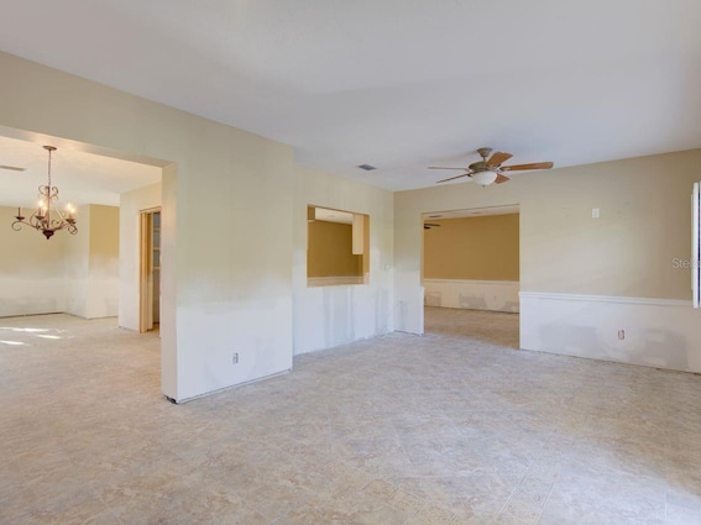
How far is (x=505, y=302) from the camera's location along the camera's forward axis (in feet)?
33.4

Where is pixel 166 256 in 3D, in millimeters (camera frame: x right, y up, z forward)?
(-1715, 57, 3430)

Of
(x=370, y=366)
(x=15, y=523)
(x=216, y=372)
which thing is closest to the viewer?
(x=15, y=523)

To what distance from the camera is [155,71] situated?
2.67 metres

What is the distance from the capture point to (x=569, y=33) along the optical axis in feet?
7.62

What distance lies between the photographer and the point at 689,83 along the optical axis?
2.99 metres

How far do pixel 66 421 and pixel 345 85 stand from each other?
3474 millimetres

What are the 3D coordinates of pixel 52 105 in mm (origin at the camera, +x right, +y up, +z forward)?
(-2126, 1118, 2597)

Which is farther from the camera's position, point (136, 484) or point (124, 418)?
point (124, 418)

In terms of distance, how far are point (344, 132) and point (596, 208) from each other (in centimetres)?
366

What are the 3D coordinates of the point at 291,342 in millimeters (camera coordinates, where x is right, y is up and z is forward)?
(-701, -940, 4380)

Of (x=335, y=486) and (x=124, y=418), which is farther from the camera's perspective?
(x=124, y=418)

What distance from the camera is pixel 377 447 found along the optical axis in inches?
103

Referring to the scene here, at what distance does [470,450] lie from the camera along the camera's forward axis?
263 centimetres

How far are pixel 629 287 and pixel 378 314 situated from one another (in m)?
3.60

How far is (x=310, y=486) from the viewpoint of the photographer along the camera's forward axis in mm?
2162

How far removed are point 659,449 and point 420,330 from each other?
4.22 metres

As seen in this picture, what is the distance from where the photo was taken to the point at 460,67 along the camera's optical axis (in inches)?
106

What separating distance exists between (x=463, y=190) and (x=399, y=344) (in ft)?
8.99

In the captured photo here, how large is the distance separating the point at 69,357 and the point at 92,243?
4392 mm

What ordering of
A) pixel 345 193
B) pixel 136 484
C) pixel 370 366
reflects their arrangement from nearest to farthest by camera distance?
pixel 136 484
pixel 370 366
pixel 345 193

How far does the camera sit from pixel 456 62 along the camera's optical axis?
103 inches
